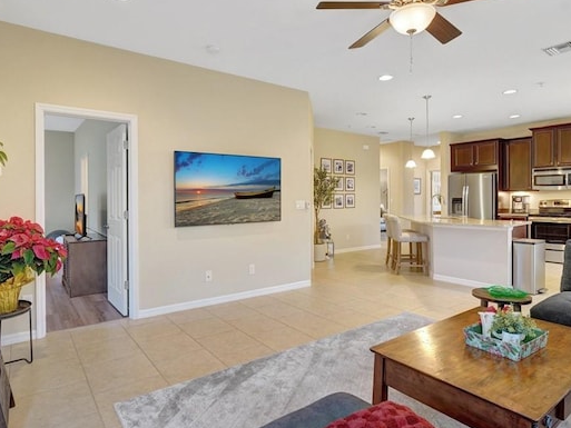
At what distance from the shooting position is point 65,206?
8059 millimetres

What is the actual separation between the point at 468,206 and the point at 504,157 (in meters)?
1.25

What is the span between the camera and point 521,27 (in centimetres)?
347

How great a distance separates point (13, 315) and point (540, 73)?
6.09 m

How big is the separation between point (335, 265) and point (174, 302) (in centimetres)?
366

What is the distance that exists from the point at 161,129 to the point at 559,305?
12.8 feet

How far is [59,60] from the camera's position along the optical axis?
11.1 feet

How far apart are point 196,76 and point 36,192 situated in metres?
2.10

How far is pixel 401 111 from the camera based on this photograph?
6.60 metres

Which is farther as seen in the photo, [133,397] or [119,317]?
[119,317]

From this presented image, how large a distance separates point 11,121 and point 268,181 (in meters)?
2.77

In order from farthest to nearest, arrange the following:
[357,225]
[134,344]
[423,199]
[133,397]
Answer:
[423,199]
[357,225]
[134,344]
[133,397]

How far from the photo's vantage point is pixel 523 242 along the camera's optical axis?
193 inches

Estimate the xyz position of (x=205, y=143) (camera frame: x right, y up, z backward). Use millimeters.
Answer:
(-949, 824, -4301)

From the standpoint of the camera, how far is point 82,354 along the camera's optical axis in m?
2.95

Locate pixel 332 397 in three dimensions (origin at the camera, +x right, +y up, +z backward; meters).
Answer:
(0.20, -0.80, -1.59)

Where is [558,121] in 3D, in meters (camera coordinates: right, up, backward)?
(5.39, 1.82, -7.50)

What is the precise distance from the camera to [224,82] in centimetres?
445

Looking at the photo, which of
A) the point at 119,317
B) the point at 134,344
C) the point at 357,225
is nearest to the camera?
the point at 134,344

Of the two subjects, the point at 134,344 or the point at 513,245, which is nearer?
the point at 134,344

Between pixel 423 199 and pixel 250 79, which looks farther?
pixel 423 199

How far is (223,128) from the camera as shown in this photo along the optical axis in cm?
445

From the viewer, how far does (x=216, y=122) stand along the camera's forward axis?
4.39 m
